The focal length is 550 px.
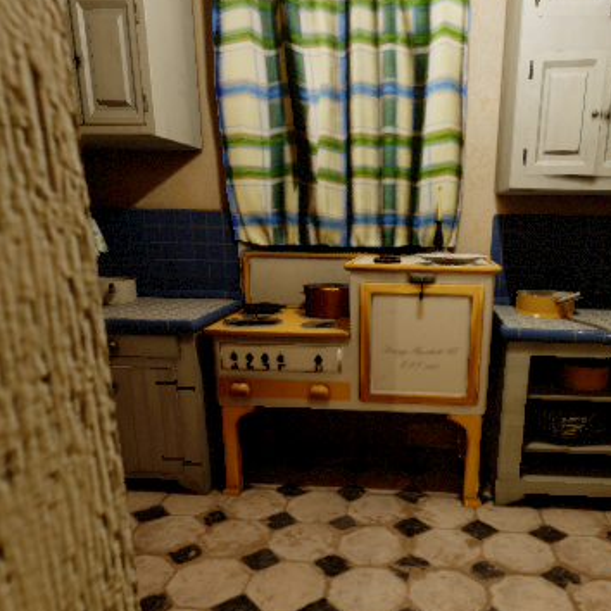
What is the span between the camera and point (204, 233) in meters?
3.00

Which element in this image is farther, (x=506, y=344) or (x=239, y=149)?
(x=239, y=149)

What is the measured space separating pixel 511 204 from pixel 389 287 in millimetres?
922

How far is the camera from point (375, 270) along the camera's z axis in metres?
2.22

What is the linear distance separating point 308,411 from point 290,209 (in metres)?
1.08

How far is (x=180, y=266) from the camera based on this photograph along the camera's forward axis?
3057 millimetres

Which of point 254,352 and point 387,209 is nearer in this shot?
point 254,352

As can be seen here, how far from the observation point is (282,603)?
1.76 meters

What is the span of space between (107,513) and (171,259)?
8.69 ft

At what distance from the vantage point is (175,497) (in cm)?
253

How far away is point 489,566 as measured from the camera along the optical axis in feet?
6.09

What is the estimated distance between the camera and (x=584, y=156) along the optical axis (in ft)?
6.99

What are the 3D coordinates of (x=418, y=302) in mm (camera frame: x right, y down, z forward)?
(466, -3, 2206)

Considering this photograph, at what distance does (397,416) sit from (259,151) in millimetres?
1531

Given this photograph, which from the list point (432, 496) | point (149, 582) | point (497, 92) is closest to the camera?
point (149, 582)

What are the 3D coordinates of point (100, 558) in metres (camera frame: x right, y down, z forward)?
(-0.17, 0.22, 0.48)

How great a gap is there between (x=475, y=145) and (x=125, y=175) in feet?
5.78

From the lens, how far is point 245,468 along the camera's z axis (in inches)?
110

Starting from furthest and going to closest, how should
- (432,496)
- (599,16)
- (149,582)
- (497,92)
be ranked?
(497,92) → (432,496) → (599,16) → (149,582)

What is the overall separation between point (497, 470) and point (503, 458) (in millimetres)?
61

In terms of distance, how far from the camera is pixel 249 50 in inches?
109

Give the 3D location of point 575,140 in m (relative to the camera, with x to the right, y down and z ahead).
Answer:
(1.06, -0.64, 2.12)

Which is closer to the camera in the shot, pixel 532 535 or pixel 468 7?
pixel 532 535
